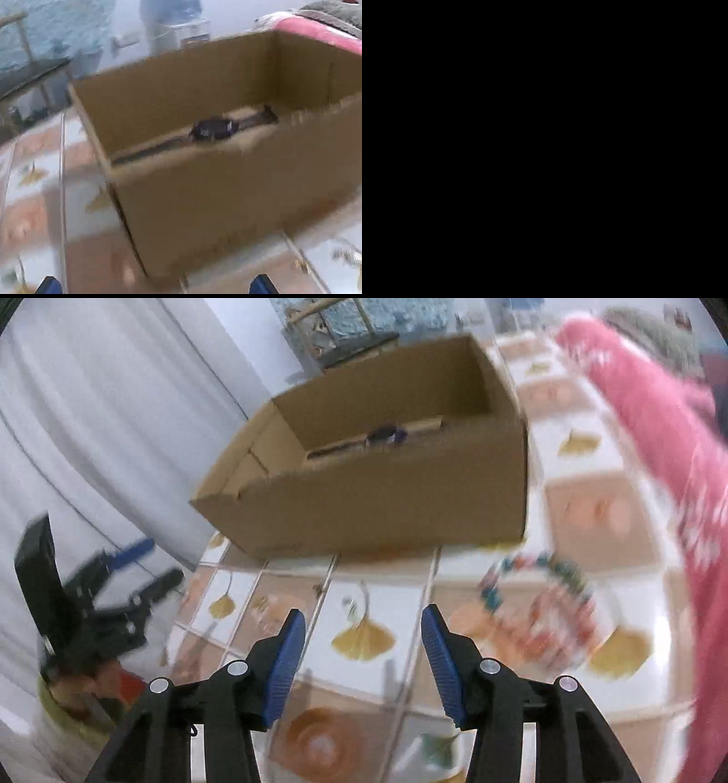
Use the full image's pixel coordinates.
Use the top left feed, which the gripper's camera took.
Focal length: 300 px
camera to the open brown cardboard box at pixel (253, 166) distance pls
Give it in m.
0.190 m
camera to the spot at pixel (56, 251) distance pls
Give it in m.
0.268 m
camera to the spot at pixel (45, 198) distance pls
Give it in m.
0.343 m
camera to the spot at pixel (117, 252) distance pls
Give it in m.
0.259 m
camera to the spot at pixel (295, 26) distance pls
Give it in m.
0.701 m
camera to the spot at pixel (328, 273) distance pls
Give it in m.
0.207 m
